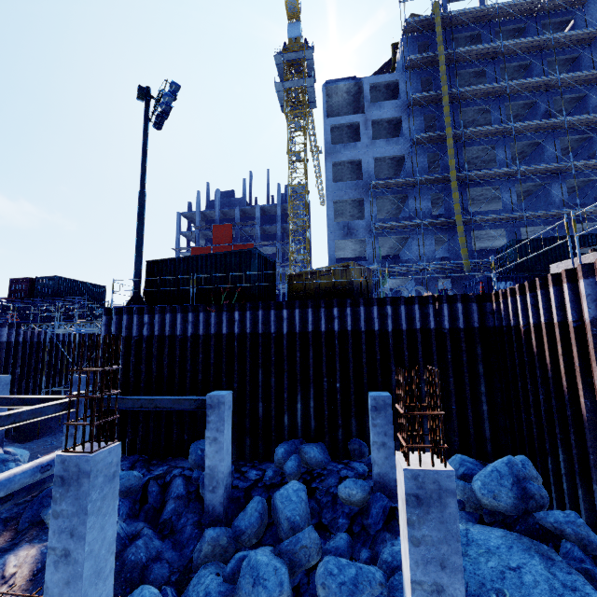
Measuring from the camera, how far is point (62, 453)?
4492 millimetres

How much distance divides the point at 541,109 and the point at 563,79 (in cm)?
242

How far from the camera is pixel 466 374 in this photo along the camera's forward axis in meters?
10.5

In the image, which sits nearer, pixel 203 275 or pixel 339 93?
pixel 203 275

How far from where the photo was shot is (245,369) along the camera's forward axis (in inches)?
465

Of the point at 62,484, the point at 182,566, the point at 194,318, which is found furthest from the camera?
the point at 194,318

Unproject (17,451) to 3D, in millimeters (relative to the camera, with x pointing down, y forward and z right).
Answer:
(7594, 14773, -13919)

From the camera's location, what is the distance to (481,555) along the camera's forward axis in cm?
541

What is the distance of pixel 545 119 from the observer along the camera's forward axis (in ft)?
82.4

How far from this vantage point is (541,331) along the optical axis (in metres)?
8.33

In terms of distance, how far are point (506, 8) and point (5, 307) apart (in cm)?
5415

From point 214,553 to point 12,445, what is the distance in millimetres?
19351

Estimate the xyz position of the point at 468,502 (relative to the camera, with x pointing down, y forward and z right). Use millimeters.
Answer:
(4982, 7297, 4161)

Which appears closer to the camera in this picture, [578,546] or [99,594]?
[99,594]

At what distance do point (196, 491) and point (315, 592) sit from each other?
5124 mm

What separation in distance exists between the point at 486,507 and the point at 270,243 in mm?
55205

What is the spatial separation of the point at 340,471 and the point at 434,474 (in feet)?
22.4

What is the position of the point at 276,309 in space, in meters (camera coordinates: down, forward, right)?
(0.43, 11.99, -0.88)

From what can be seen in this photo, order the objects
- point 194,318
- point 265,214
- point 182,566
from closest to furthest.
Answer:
point 182,566 → point 194,318 → point 265,214

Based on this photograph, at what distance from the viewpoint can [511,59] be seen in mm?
28031

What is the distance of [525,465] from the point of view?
23.7 feet

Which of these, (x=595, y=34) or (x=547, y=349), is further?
(x=595, y=34)

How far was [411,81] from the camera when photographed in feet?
95.9
